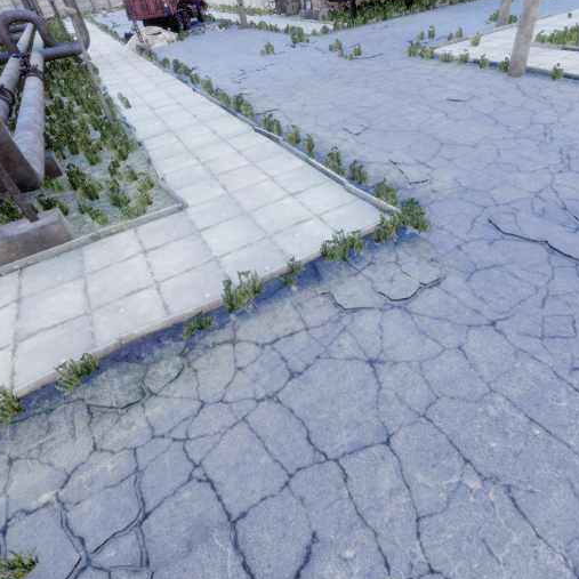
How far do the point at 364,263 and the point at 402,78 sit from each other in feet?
33.6

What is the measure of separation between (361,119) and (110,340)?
28.2 feet

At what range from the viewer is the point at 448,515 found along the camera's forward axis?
10.4ft

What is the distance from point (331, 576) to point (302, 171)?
7.03m

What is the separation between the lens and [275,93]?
508 inches

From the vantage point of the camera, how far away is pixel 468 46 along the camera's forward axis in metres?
14.5

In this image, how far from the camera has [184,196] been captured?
796 centimetres

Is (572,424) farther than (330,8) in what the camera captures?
No

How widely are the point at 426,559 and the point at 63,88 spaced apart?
69.9 ft

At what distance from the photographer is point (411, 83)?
38.3 ft

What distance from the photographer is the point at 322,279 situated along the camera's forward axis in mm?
5331

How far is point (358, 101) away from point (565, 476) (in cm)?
1101

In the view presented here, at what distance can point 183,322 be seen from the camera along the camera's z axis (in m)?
5.24

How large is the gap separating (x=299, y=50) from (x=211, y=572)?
2085 centimetres

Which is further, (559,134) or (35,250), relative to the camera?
(559,134)

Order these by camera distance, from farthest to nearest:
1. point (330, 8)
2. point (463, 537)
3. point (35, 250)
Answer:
point (330, 8), point (35, 250), point (463, 537)

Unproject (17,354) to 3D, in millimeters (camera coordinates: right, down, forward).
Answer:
(-3679, 856, 5287)

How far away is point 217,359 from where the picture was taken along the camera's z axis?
470 cm

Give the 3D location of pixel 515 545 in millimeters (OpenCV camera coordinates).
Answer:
(1787, 2000, 2942)

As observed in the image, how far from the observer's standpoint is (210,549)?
3.26 m

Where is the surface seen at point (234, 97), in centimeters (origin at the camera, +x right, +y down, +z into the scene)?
(-201, -713, 1313)

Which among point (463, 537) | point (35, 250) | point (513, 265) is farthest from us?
point (35, 250)

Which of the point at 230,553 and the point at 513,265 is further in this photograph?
the point at 513,265
